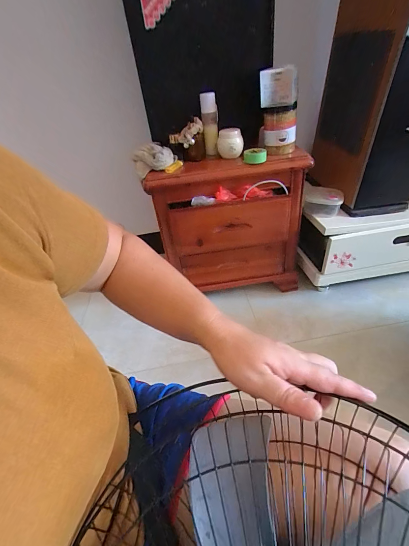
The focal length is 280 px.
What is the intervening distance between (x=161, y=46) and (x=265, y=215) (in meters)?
0.511

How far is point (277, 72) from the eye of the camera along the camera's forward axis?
0.641 meters

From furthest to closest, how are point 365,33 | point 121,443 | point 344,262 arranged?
point 344,262 → point 365,33 → point 121,443

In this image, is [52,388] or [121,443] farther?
[121,443]

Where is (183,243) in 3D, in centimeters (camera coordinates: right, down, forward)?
(-6.2, -8.8, 82.1)

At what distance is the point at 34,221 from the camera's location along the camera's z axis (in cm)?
21.2

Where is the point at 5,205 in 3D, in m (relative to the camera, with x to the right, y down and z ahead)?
(-0.135, -0.046, 0.190)

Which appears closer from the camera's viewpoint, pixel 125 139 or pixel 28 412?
pixel 28 412

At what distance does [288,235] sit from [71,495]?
761mm

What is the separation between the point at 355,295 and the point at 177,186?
0.721 meters

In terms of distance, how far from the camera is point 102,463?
0.664 feet

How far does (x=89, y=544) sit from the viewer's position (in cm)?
23.4

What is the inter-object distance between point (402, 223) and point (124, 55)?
92.4cm

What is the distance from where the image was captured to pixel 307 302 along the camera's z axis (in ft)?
3.343

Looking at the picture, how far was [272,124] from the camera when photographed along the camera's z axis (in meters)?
0.752

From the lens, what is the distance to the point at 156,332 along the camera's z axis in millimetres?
922

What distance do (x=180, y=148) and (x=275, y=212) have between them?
33.1cm

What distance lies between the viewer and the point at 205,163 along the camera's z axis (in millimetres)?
798

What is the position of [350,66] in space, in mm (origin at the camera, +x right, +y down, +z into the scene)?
(386, -546, 728)

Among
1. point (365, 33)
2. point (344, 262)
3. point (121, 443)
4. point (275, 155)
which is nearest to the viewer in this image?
point (121, 443)

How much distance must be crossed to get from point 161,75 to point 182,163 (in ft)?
0.774

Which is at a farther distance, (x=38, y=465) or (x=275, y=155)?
(x=275, y=155)

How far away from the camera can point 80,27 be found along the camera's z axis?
29.50 inches
